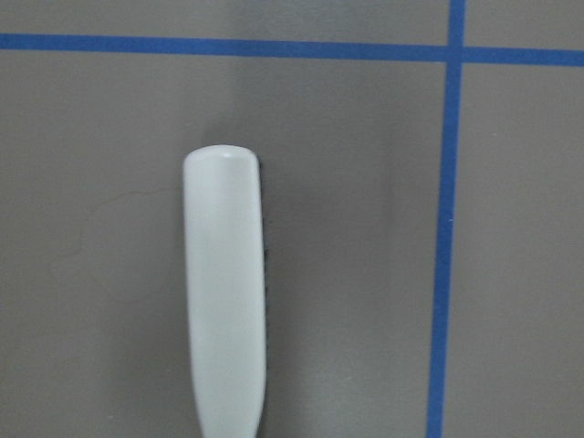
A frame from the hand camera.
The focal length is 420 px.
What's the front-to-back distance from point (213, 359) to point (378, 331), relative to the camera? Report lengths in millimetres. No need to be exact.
52mm
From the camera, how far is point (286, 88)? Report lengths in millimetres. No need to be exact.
263mm
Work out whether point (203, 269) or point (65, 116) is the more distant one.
point (65, 116)
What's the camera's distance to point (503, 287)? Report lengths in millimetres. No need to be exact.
264mm
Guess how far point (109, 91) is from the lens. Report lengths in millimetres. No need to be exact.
265mm
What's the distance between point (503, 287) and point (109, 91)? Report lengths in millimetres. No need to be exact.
275mm
